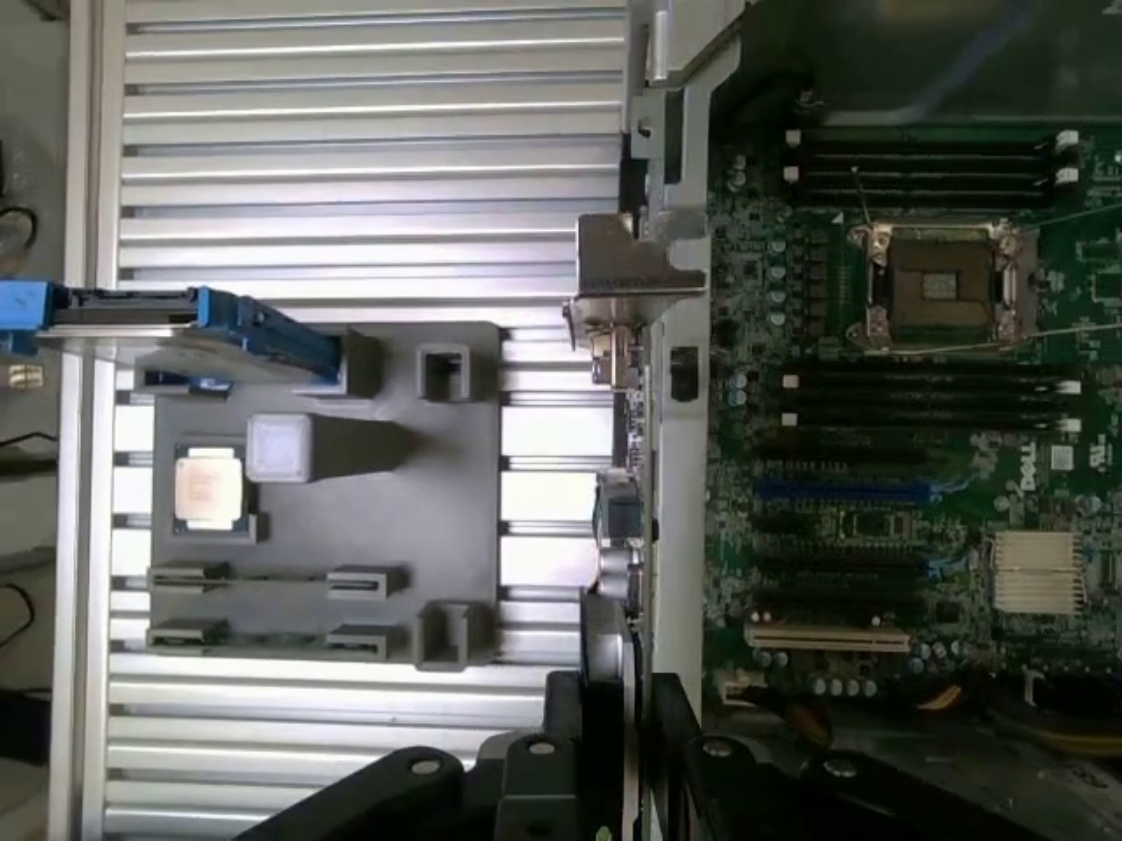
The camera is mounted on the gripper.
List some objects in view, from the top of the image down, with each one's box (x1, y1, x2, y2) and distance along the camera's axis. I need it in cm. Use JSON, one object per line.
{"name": "metal bracket", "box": [629, 91, 666, 159], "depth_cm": 26.3}
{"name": "green motherboard", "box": [705, 126, 1122, 703], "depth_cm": 38.2}
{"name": "white plastic cube", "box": [245, 413, 316, 484], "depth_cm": 27.8}
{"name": "CPU processor chip", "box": [172, 442, 258, 541], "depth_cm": 40.8}

